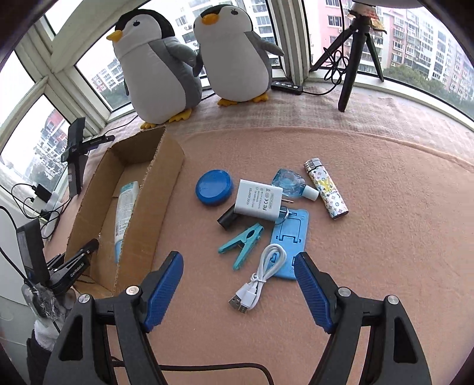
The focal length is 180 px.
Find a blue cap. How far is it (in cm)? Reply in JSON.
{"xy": [214, 186], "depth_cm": 23.0}
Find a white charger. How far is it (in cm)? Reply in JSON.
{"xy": [257, 199], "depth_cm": 18.6}
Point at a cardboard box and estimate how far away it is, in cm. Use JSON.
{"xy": [160, 155], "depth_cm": 22.0}
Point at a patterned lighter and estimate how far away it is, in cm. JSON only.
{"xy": [334, 203], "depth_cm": 18.3}
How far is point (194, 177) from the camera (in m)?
0.266
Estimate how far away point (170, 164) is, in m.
0.246
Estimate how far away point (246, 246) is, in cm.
18.8
